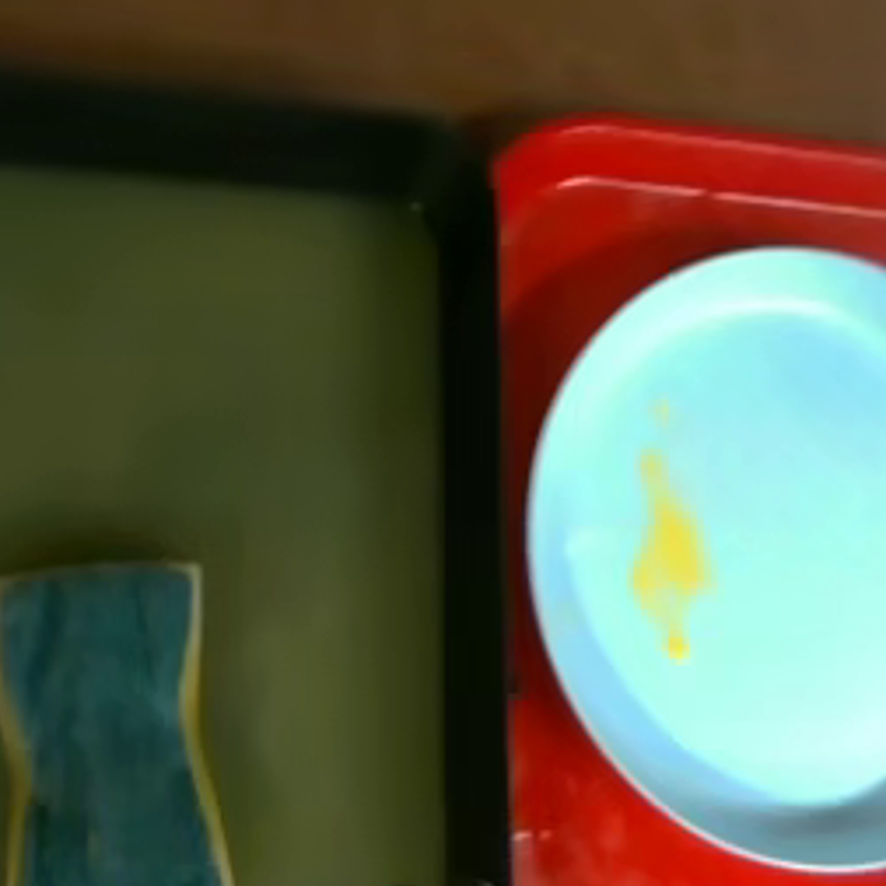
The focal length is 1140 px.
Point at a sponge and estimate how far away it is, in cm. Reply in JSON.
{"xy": [120, 877], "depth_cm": 27.0}
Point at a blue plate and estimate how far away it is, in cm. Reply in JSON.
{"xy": [814, 555], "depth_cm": 35.9}
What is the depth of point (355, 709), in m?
0.316
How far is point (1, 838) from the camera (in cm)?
28.9
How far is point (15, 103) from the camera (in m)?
0.296
